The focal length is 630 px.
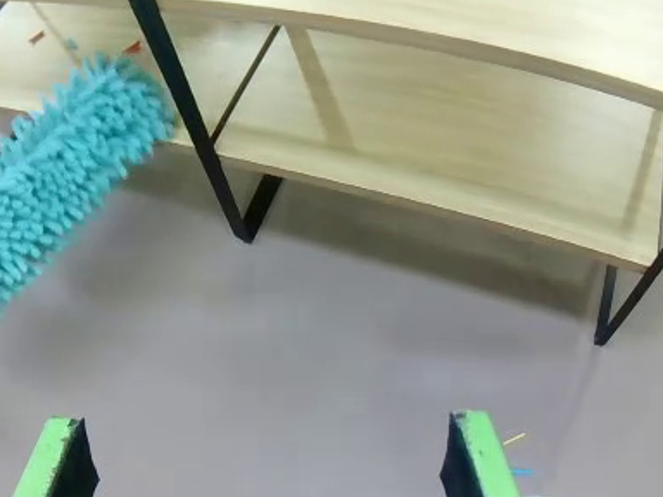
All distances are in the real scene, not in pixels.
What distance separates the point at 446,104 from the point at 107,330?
427 mm

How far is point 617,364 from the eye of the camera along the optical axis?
57.5 cm

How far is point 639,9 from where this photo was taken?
34.4cm

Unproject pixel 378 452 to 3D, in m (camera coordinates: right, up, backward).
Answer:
(0.047, -0.192, -0.562)

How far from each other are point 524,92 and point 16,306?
1.998ft

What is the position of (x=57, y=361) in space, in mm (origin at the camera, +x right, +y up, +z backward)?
(-303, -127, -636)

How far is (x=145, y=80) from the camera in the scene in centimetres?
54.8

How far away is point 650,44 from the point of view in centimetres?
32.9

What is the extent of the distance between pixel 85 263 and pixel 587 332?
1.856 ft

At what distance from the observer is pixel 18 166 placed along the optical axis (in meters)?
0.468

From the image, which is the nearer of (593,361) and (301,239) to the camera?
(593,361)

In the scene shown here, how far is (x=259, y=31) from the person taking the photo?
24.55 inches

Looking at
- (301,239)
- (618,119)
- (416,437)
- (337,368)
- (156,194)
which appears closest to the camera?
(618,119)

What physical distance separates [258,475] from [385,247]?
27.1 cm

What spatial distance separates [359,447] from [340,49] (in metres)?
0.386

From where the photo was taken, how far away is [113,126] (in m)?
0.520

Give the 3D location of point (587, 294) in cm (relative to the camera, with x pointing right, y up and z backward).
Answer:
(27.0, -4.6, -61.4)

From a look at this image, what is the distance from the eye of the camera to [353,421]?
57.9 cm

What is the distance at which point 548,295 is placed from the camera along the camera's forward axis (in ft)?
2.030

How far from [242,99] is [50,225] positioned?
8.47 inches

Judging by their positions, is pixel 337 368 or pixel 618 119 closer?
pixel 618 119

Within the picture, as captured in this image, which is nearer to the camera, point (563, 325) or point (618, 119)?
point (618, 119)

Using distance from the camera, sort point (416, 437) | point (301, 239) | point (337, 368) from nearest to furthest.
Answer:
point (416, 437) → point (337, 368) → point (301, 239)
